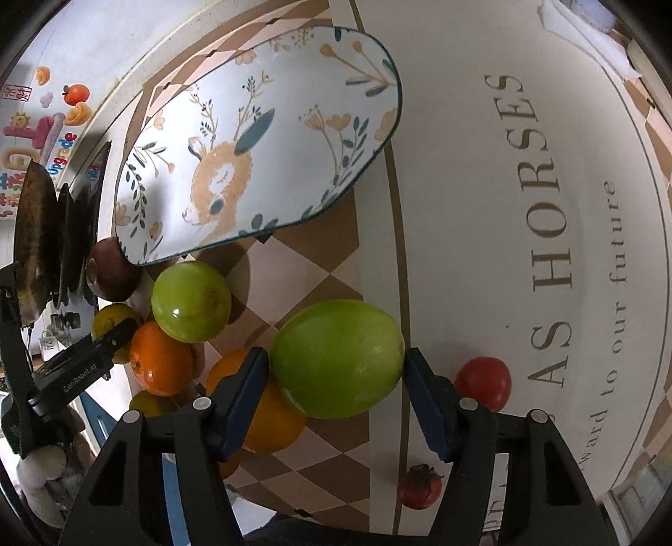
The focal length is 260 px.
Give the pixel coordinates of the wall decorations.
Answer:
(38, 126)

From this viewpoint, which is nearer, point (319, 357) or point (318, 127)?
point (319, 357)

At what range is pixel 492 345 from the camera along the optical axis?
116 mm

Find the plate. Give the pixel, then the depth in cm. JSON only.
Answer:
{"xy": [261, 139], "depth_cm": 14.7}

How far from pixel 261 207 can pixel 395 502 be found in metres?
0.22

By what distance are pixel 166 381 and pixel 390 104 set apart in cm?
22.4

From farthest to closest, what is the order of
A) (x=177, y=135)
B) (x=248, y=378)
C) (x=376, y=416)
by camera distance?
(x=177, y=135) → (x=376, y=416) → (x=248, y=378)

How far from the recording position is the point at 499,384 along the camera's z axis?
9.6 centimetres

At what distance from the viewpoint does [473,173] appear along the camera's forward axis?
115mm

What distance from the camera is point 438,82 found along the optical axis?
11.5 cm

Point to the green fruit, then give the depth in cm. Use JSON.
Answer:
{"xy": [336, 357], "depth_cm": 9.2}

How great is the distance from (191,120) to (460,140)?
21.3 centimetres

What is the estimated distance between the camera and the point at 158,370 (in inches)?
5.83

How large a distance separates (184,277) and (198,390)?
11.5cm

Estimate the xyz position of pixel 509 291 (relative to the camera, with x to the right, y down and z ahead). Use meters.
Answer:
(0.090, 0.003, 0.113)

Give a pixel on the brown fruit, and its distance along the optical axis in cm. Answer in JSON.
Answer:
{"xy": [111, 271], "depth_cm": 17.1}

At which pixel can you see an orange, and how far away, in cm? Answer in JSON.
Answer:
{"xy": [269, 424], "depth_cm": 11.6}

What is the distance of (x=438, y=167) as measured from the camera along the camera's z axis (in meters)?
0.12

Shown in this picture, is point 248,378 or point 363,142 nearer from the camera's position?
point 248,378

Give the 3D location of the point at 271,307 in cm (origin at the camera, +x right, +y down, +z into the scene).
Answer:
(-3.9, 1.4, 15.7)

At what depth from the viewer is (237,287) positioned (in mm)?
166

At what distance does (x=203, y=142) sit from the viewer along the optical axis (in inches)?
6.53
